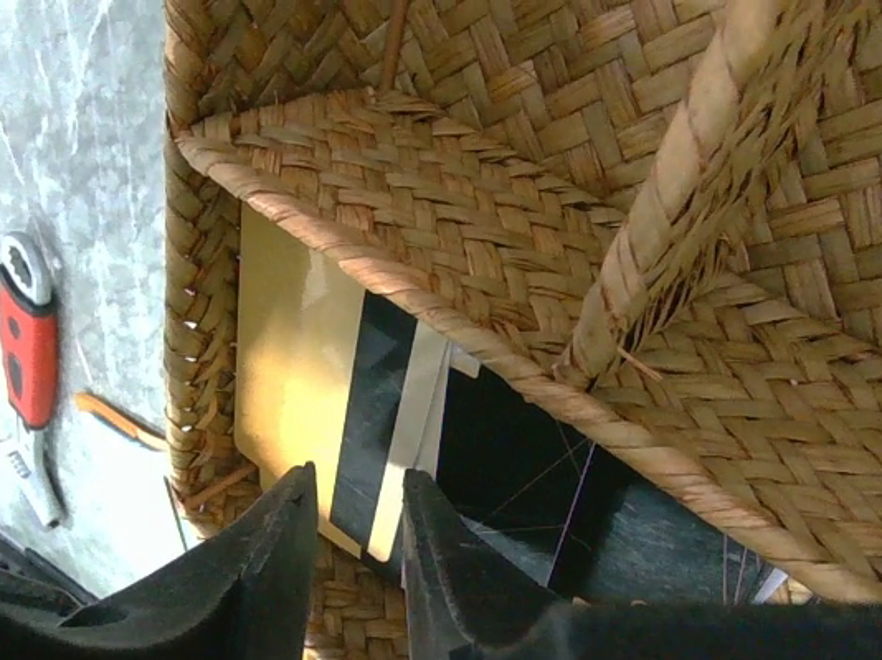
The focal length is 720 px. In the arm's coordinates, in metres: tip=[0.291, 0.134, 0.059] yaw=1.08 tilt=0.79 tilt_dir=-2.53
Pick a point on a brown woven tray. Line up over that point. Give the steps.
Brown woven tray: at (823, 144)
Where the gripper would land: (391, 461)
Gap right in the picture: about 0.057 m
Gap up in the picture: about 0.068 m
Picture right, in the arm's axes = (cos(yaw), sin(yaw)) = (cos(1.08), sin(1.08)) = (0.471, 0.882)
Picture up, in the arm's axes = (-sin(yaw), cos(yaw)) = (-0.882, 0.471)
Move = gap right * picture right + gap up * picture up = 0.057 * (0.471, 0.882) + 0.068 * (-0.882, 0.471) = (-0.033, 0.082) m
Target = tip + move = (0.291, 0.134) + (-0.033, 0.082) = (0.258, 0.216) m
Distance to move = sqrt((-0.033)^2 + 0.082^2) = 0.088 m
Already lined up (within 0.02 m)? 0.088 >= 0.02, so no
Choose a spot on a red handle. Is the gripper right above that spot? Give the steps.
Red handle: at (25, 317)
Where the gripper would land: (391, 461)
Gap right in the picture: about -0.251 m
Gap up in the picture: about -0.050 m (as if seen from straight overhead; perspective puts the point's pixel above the landing spot)
Picture right, in the arm's axes = (cos(yaw), sin(yaw)) = (cos(1.08), sin(1.08)) = (0.471, 0.882)
Picture up, in the arm's axes = (-sin(yaw), cos(yaw)) = (-0.882, 0.471)
Move = gap right * picture right + gap up * picture up = -0.251 * (0.471, 0.882) + (-0.050) * (-0.882, 0.471) = (-0.074, -0.245) m
Target = tip + move = (0.291, 0.134) + (-0.074, -0.245) = (0.217, -0.111) m
Distance to move = sqrt((-0.074)^2 + (-0.245)^2) = 0.256 m
Lined up (within 0.02 m)? 0.256 >= 0.02, so no
